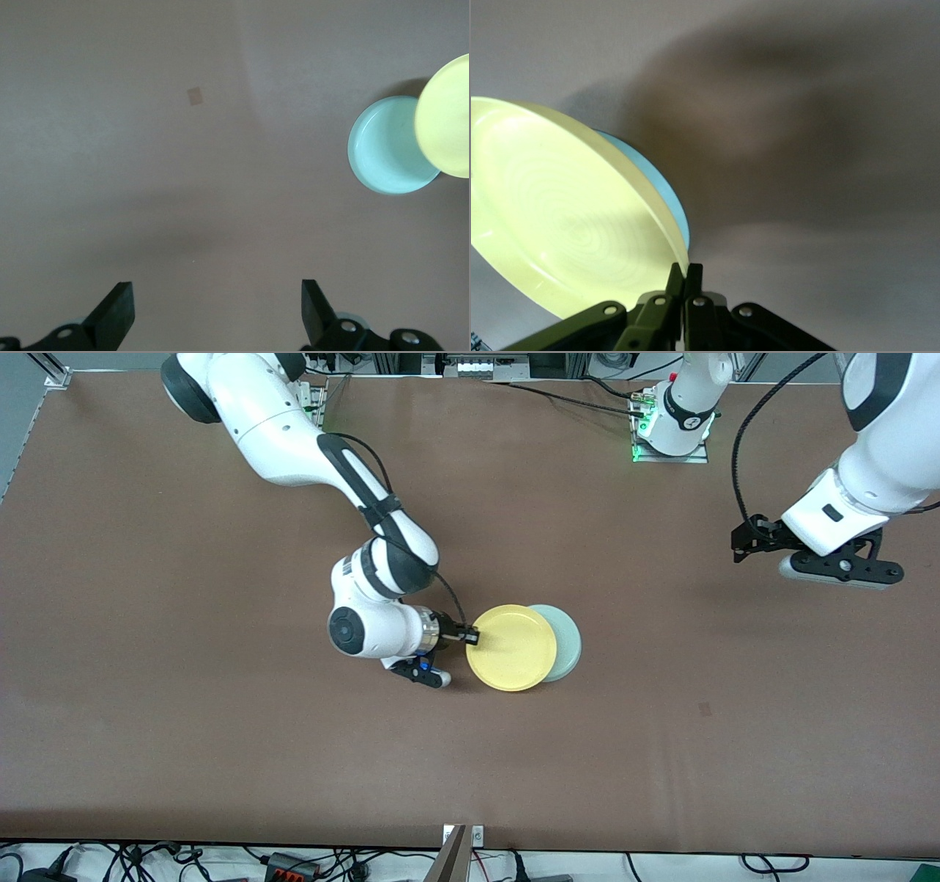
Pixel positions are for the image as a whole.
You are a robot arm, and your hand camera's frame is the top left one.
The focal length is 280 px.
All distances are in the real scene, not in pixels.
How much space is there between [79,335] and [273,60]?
19.43 inches

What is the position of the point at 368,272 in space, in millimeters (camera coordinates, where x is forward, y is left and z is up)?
(554, -259, -184)

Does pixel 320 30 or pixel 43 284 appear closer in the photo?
pixel 320 30

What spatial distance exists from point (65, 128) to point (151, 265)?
0.309 metres

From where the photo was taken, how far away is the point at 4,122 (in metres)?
0.531

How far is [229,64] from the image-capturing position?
0.503 m

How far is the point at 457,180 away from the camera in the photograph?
0.522m

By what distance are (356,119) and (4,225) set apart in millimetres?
710

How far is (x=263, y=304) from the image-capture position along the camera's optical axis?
1.870ft

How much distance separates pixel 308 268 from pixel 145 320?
0.350 m

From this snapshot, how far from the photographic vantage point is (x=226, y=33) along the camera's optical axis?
1.622 feet

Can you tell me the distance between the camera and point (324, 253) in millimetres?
551

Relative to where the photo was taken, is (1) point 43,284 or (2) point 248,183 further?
(1) point 43,284

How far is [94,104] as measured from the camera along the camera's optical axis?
520mm

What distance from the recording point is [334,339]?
0.097 metres

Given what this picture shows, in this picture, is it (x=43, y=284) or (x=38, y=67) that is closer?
(x=38, y=67)

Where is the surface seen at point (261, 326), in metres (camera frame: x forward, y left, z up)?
(0.578, -0.050, -0.303)
